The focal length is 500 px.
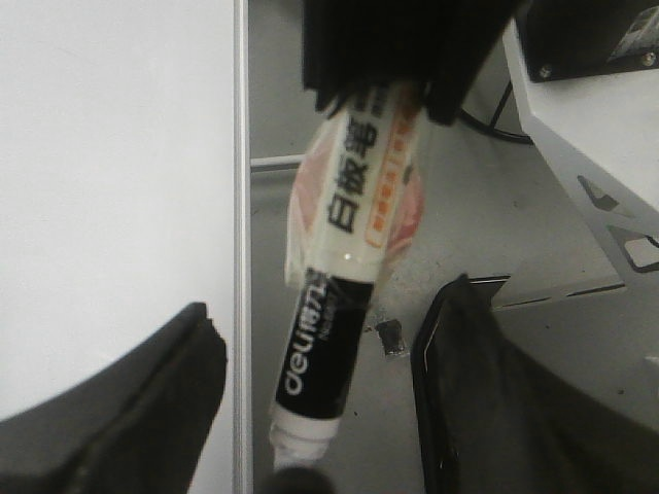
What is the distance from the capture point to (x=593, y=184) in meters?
0.37

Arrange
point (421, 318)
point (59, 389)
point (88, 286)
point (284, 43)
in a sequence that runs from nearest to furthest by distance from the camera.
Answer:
1. point (59, 389)
2. point (88, 286)
3. point (421, 318)
4. point (284, 43)

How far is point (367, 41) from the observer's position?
0.09 metres

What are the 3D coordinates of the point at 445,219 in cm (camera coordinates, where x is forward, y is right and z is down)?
(116.5, 26.5, -1.0)

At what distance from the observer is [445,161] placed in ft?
3.99

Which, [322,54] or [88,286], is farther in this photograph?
[88,286]

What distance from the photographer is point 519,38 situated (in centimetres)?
37.5

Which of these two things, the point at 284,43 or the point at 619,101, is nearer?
the point at 619,101

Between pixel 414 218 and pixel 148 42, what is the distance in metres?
0.35

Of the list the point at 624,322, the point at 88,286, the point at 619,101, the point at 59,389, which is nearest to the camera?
the point at 59,389

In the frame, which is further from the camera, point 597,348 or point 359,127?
point 597,348

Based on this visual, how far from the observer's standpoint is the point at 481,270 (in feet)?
3.67

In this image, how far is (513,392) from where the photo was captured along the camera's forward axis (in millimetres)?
83

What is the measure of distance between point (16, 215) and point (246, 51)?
28.3 cm

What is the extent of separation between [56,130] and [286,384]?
27.7 centimetres

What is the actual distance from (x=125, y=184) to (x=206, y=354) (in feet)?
0.90

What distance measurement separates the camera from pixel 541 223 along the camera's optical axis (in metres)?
1.15

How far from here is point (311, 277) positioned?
10.3 centimetres

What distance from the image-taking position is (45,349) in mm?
275

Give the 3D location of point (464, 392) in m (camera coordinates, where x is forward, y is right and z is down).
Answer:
(0.099, 0.026, 0.033)

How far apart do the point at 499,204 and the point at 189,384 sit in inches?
45.62

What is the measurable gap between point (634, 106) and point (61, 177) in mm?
382

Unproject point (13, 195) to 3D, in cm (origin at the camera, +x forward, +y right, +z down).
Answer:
(28.2, -17.5, -1.6)
